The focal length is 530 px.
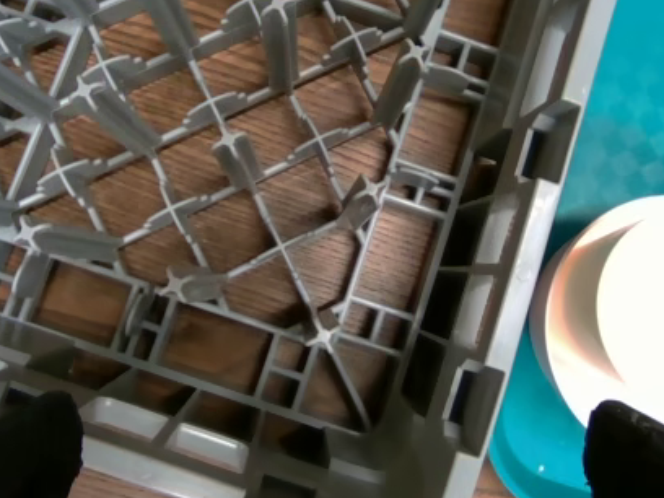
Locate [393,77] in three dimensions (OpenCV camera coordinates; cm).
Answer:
(2.3, -6.5, 19.9)

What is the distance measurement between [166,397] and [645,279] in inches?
8.42

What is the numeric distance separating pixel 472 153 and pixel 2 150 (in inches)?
9.26

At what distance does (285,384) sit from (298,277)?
54 millimetres

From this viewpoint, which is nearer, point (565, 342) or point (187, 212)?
point (565, 342)

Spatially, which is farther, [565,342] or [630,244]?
[565,342]

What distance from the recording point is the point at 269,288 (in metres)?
0.267

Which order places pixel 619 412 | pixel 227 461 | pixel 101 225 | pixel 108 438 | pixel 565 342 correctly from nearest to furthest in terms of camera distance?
pixel 619 412 < pixel 108 438 < pixel 227 461 < pixel 565 342 < pixel 101 225

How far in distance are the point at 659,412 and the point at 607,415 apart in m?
0.129

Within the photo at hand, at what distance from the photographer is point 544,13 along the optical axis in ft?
0.729

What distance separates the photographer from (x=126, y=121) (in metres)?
0.209

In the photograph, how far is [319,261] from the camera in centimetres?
26.8

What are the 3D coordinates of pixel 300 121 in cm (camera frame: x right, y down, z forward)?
(-1.7, -6.7, 27.4)

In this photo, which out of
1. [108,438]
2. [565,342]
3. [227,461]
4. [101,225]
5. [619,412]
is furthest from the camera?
[101,225]

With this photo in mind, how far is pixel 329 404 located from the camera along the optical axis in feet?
0.873

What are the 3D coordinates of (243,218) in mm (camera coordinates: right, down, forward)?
(-45, -16, 270)

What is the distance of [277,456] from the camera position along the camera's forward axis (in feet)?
0.670

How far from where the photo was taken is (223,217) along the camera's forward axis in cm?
26.9

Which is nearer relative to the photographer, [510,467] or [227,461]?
[227,461]

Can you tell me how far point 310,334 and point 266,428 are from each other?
4.8cm

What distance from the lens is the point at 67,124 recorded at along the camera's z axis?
26.4 cm

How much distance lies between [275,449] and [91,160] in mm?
158

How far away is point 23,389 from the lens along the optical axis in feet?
0.616
